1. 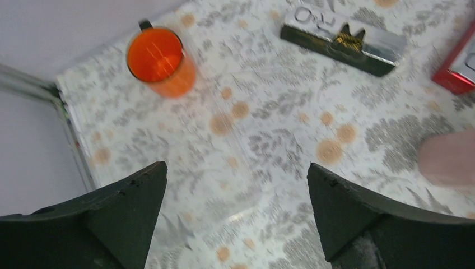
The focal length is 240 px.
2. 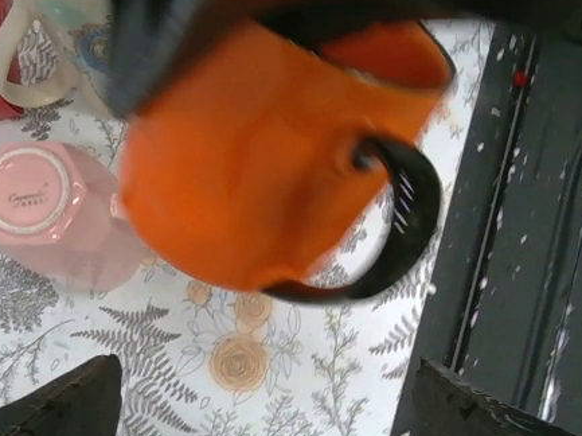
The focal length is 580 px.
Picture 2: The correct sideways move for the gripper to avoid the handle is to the left.
